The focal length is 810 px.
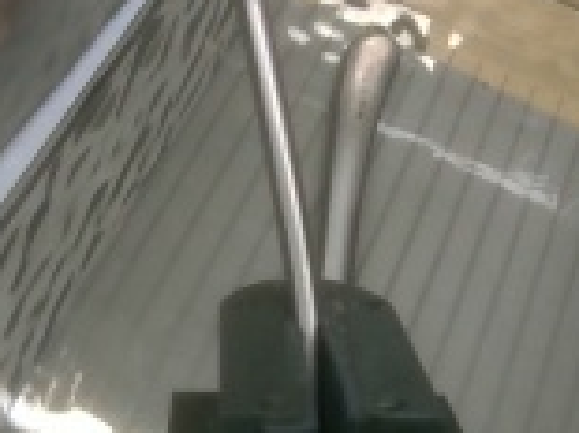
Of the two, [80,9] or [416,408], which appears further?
[80,9]

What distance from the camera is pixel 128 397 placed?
0.21m

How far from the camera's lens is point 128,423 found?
210 mm

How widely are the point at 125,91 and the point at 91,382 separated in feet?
0.26

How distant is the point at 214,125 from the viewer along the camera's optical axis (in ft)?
0.86

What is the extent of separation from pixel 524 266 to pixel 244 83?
108 millimetres

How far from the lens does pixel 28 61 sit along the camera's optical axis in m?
0.23

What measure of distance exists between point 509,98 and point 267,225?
103 millimetres

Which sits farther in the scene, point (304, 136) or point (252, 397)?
point (304, 136)

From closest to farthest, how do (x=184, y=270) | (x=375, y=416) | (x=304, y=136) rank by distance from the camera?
(x=375, y=416) < (x=184, y=270) < (x=304, y=136)

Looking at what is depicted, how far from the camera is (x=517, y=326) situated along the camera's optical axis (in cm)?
24.9

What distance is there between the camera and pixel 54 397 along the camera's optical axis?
8.22 inches

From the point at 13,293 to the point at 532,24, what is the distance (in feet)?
0.66

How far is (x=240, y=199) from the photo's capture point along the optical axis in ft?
0.83

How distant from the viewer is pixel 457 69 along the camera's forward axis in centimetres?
29.4

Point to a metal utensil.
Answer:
(270, 76)

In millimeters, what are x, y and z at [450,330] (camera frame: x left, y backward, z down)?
(-47, -244, 34)

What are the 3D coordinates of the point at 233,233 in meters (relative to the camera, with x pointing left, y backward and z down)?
(0.017, -0.246, 0.005)
